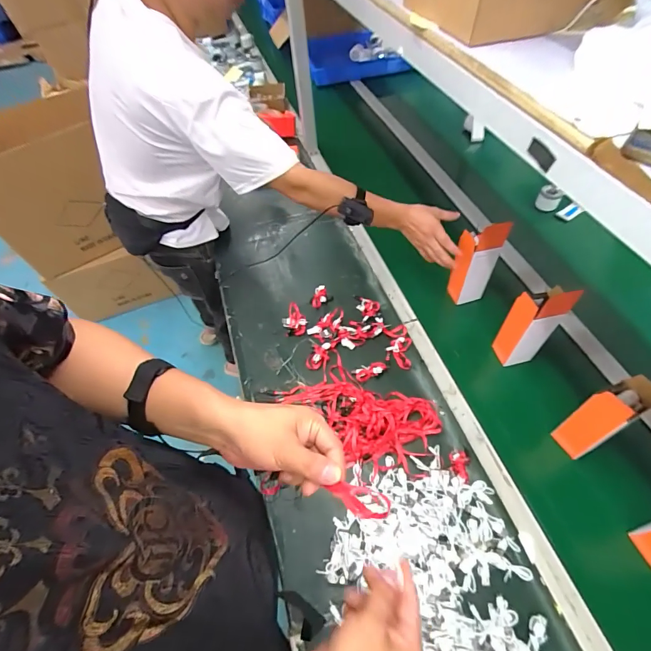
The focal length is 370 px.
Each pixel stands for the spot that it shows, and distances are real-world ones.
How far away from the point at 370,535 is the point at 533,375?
54.5cm

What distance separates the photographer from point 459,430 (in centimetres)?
73.5

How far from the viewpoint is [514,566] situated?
59.7 centimetres

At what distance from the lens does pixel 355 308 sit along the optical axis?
37.51 inches

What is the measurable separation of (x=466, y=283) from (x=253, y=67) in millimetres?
1665

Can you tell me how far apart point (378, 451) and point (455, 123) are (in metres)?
1.343

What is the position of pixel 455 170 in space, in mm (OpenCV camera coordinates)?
(552, -656, 1581)

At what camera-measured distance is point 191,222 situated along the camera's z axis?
1.029m

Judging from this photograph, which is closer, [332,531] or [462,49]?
[462,49]

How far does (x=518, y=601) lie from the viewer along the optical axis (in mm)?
572

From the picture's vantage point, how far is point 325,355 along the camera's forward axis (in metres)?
0.866

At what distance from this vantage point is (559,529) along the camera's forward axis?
0.714 meters

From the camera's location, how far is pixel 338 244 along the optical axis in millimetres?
1111

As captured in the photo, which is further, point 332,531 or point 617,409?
point 332,531

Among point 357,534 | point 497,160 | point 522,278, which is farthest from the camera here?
point 497,160

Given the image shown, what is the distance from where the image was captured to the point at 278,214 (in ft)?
3.962

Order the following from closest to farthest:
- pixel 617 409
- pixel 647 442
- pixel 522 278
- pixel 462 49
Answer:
pixel 462 49 < pixel 617 409 < pixel 647 442 < pixel 522 278

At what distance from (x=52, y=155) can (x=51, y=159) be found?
0.60 inches

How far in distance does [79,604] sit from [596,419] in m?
0.693

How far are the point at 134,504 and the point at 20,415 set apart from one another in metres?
0.102

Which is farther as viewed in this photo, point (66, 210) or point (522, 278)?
point (66, 210)

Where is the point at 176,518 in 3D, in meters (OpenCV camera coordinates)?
(-0.126, 0.165, 0.315)

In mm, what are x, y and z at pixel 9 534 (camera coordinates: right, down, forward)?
(-169, 112, 199)
